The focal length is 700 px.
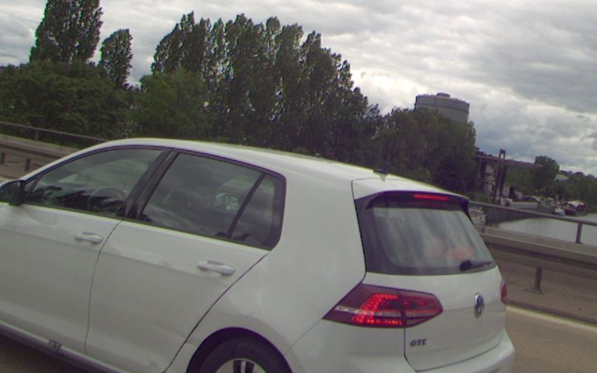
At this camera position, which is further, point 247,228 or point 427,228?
point 247,228

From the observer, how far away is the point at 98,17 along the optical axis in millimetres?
68688

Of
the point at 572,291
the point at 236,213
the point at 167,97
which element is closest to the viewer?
the point at 236,213

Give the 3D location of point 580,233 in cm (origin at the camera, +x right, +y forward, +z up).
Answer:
(417, 1008, -68)

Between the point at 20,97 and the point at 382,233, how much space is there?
5909 centimetres

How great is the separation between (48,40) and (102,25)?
529 cm

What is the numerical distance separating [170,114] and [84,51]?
10230mm

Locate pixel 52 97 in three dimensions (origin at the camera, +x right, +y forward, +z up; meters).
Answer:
(-22.21, 66.90, 8.01)

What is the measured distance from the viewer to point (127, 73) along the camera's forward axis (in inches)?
3137

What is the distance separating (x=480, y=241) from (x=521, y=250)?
44cm

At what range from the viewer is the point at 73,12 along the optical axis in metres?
66.1

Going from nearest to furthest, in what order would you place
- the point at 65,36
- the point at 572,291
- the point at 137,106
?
1. the point at 572,291
2. the point at 65,36
3. the point at 137,106

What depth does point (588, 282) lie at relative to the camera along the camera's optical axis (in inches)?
398

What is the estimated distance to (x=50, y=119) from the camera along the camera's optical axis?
68097 millimetres

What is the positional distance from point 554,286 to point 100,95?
185 ft

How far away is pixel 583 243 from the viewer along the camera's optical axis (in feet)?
33.2

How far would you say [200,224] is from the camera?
4014 mm

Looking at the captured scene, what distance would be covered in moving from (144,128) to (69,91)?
15.2 metres

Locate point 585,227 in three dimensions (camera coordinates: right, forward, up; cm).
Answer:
(431, 1021, -60)

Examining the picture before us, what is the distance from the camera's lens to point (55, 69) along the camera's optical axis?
204ft

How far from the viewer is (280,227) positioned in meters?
3.77

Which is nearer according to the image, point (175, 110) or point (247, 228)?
point (247, 228)
